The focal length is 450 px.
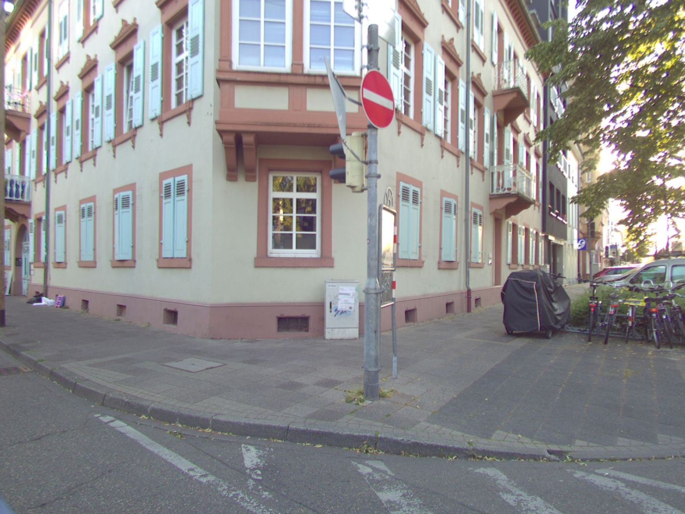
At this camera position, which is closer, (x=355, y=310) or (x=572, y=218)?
(x=355, y=310)

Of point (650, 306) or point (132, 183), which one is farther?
point (132, 183)

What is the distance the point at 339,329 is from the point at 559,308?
420 centimetres

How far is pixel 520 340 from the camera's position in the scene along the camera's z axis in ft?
27.0

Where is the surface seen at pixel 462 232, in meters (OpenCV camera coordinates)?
(3.38, -0.66, 12.85)

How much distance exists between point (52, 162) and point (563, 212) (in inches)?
1137

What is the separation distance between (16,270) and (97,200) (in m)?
10.4

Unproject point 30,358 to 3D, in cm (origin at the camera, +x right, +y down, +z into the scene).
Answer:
(-467, 148, 663)

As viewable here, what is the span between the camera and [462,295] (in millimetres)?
12724

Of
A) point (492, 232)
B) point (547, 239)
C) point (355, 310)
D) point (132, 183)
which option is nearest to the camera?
point (355, 310)

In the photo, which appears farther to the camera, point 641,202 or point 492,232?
point 641,202

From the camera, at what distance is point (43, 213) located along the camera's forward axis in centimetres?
1603

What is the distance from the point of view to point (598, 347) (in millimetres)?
7886

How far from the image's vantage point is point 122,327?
10.1 metres

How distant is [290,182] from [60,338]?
17.9 ft

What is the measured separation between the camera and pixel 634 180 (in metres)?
11.7

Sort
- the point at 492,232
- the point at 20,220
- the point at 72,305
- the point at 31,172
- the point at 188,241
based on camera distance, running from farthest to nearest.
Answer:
the point at 20,220
the point at 31,172
the point at 492,232
the point at 72,305
the point at 188,241

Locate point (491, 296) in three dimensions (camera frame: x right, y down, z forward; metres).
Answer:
(5.04, 1.30, 15.31)

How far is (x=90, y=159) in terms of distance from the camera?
498 inches

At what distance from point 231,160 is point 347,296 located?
3.08 meters

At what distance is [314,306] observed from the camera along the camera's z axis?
835 cm

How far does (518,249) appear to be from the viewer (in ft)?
61.9

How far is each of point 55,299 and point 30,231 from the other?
13.3 ft
